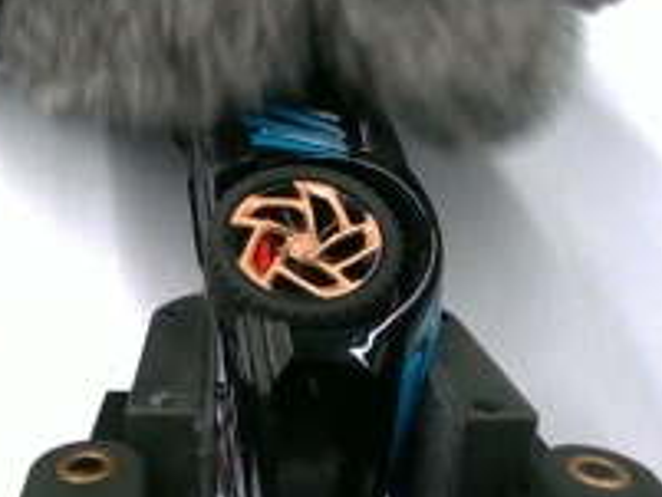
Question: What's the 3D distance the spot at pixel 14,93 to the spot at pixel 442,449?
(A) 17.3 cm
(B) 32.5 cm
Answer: A

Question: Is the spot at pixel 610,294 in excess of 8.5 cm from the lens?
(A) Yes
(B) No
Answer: A

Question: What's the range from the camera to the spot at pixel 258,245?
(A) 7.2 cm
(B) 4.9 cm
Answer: A

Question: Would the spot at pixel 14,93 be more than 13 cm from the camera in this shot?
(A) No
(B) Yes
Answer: B

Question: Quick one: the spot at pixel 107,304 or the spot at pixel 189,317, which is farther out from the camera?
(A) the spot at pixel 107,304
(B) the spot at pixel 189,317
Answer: A

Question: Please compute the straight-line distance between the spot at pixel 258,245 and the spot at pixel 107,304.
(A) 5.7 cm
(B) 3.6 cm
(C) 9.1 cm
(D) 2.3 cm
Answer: C

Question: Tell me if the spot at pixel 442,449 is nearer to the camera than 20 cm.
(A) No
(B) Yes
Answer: B

